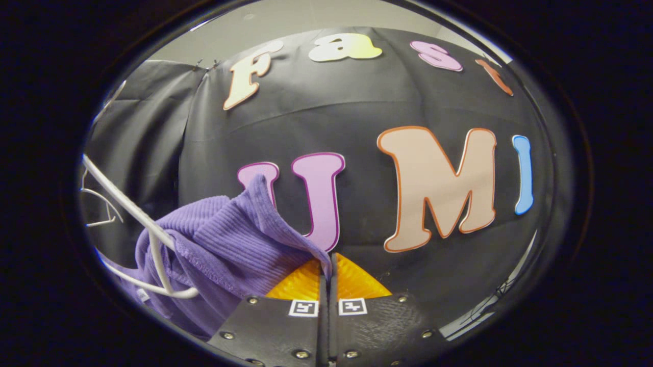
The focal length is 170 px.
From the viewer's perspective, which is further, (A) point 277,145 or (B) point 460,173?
(A) point 277,145

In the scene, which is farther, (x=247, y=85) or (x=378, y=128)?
(x=247, y=85)

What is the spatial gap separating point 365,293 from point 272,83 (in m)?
0.567

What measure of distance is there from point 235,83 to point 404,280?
92.0cm

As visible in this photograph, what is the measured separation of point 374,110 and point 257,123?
1.000ft

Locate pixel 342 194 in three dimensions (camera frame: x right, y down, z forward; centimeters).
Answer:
(3.0, 1.7, 34.0)

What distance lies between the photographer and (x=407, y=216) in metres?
0.302

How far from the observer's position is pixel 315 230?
0.354 metres

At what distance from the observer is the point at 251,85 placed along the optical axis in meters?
0.402

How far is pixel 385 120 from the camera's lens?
12.28 inches

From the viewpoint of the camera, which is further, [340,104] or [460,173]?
[340,104]

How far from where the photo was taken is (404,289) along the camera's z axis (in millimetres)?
334

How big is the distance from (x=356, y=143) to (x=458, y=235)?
36.0cm

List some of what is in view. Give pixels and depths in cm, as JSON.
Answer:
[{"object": "purple garment", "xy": [224, 250], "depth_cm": 10.1}]

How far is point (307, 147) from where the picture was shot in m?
0.352

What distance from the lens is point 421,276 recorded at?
12.75 inches

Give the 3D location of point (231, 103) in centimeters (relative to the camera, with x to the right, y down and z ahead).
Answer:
(-33.4, -33.0, 41.6)

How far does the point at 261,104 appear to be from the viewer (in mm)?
386
